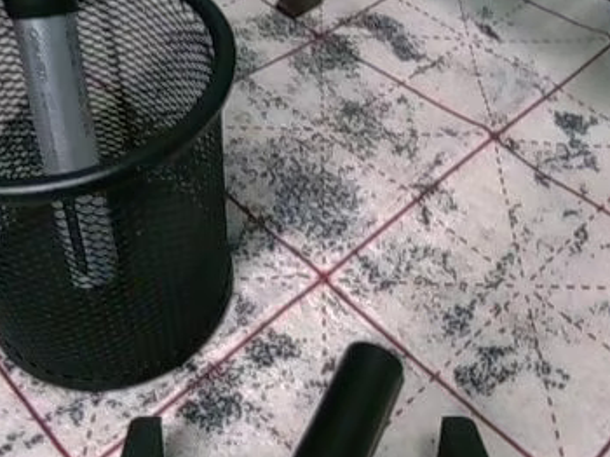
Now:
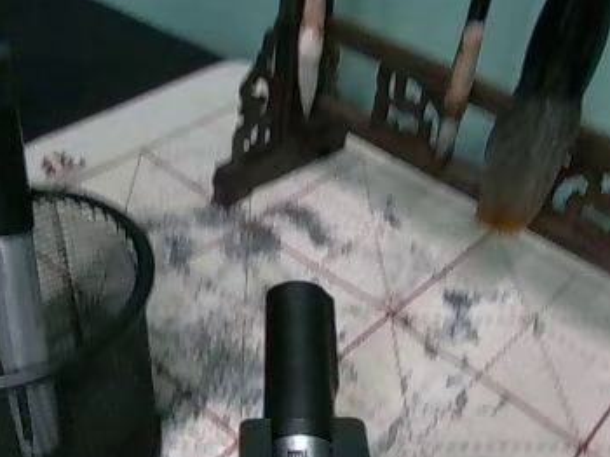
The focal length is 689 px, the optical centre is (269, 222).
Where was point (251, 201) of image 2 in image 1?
[323, 10]
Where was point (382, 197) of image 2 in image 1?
[477, 7]
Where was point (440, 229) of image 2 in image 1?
[547, 43]
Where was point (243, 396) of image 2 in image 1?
[324, 227]
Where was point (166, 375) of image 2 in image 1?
[233, 202]
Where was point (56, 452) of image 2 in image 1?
[114, 281]
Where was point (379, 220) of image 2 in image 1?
[474, 32]
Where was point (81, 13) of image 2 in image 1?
out of view
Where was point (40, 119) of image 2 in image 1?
out of view
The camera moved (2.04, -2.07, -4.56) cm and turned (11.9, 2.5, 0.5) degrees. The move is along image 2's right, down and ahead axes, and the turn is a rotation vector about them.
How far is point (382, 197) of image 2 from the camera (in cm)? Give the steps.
Same point in image 1: (477, 7)
Lens distortion: small
With the camera's turn undone = (477, 7) rotated by (-11.9, -2.5, -0.5) degrees = (436, 157)
Shift in x = 436 - 382 = 54 px
Pixels from centre = 436 - 269 = 167 px
Depth = (focal length * move right - pixels from centre * move ahead) / shift = (689 * 2.04 - 167 * (-4.56)) / 54 = (1405.56 - (-761.52)) / 54 = 2167.08 / 54 = 40.1 cm
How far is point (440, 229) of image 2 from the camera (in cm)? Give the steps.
Same point in image 1: (547, 43)
Lens distortion: small
With the camera's turn undone = (547, 43) rotated by (-11.9, -2.5, -0.5) degrees = (504, 189)
Shift in x = 504 - 440 = 64 px
Pixels from centre = 504 - 269 = 235 px
Depth = (focal length * move right - pixels from centre * move ahead) / shift = (689 * 2.04 - 235 * (-4.56)) / 64 = (1405.56 - (-1071.6)) / 64 = 2477.16 / 64 = 38.7 cm
